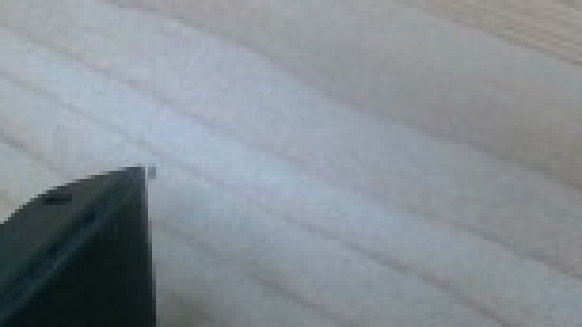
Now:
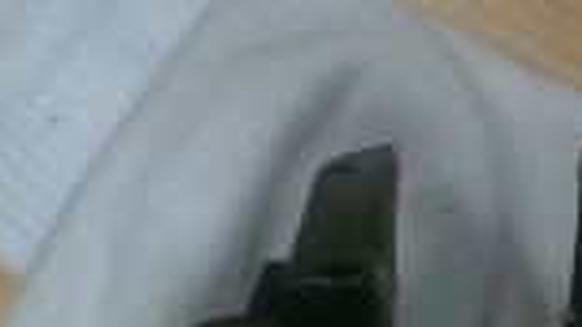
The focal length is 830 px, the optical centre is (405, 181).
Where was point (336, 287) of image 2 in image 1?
on the gripper
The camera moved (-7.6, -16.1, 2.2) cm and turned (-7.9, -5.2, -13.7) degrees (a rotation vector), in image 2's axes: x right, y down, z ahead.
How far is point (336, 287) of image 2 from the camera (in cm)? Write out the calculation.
Match in image 1: it moves with the camera, so can't triangulate
Depth by eye: about 7.2 cm
